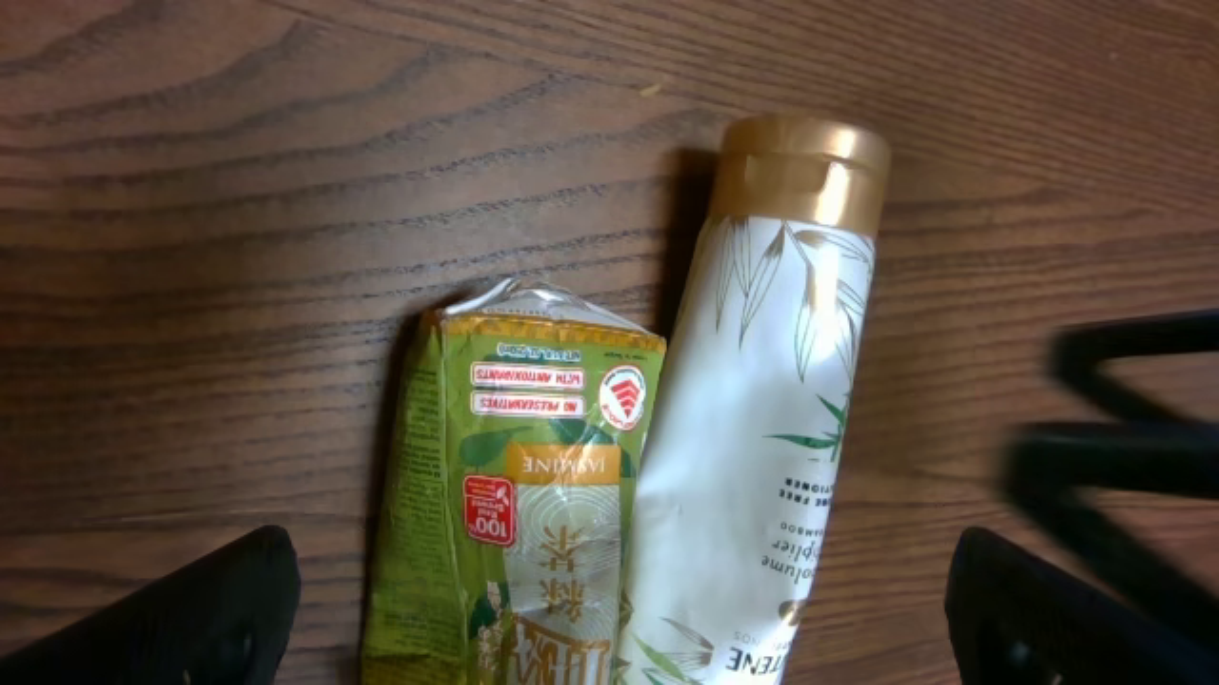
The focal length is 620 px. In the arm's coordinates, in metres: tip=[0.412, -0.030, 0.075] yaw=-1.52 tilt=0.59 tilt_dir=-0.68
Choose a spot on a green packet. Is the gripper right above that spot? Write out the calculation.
Green packet: at (530, 368)
Spot straight below the gripper: (532, 499)
Offset right in the picture ~ -0.001 m
Offset up in the picture ~ 0.027 m
Picture right, in the arm's axes = (cos(yaw), sin(yaw)) = (cos(-1.52), sin(-1.52)) = (0.051, -0.999)
Picture up, in the arm's axes = (-sin(yaw), cos(yaw)) = (0.999, 0.051)
Move = offset right * picture right + offset up * picture up = -0.001 * (0.051, -0.999) + 0.027 * (0.999, 0.051) = (0.027, 0.002) m
New position = tip + move = (0.412, -0.030) + (0.027, 0.002) = (0.439, -0.028) m
Length of the move = sqrt(0.027**2 + 0.002**2) = 0.027 m
Lined up (within 0.02 m)? 0.027 >= 0.02, so no
